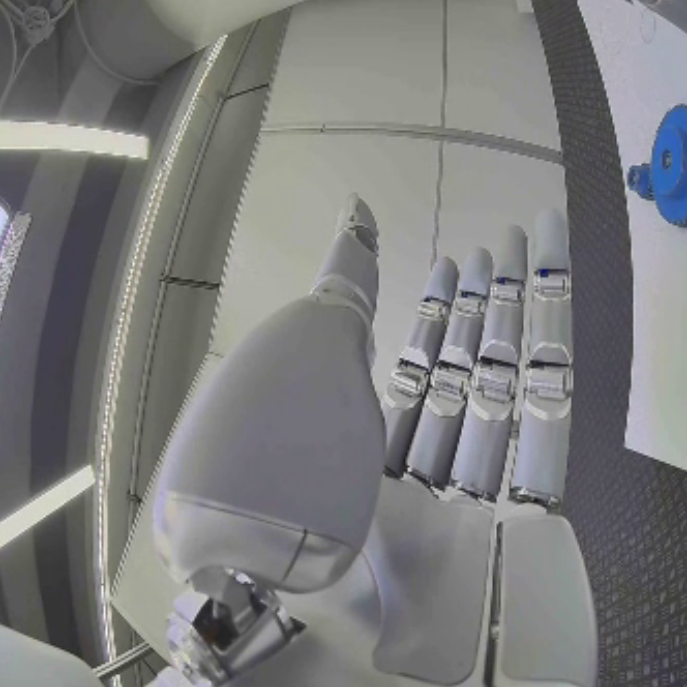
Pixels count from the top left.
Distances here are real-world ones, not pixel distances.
- How far off is the point at (141, 433) from the point at (129, 373)?
- Just about 0.47m.
- Is the point at (96, 299) nearer to the camera than the point at (170, 299), or the other way round?
- the point at (96, 299)
- I need to know if the point at (129, 373) is closer than 4m to the camera.
- Yes.
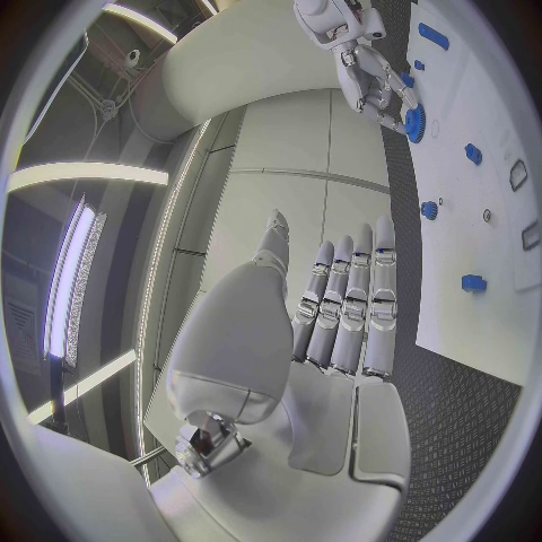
- How far off is the point at (173, 320) from the point at (338, 158)?
- Just about 2.54m.
- Is the point at (277, 176) nearer to the camera than the point at (173, 320), or the other way round?
- the point at (277, 176)
- I need to know if the point at (212, 143) is closer than 1m to the camera.
- No.
